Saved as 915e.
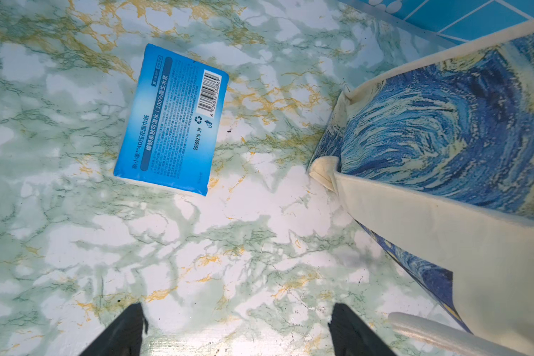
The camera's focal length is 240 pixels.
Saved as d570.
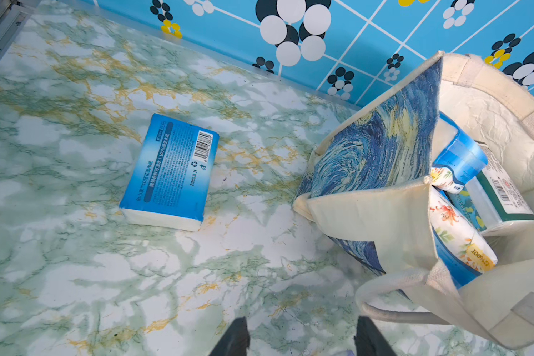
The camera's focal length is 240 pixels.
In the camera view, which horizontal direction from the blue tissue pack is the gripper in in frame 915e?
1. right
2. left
1
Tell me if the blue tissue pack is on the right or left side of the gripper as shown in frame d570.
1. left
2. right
1
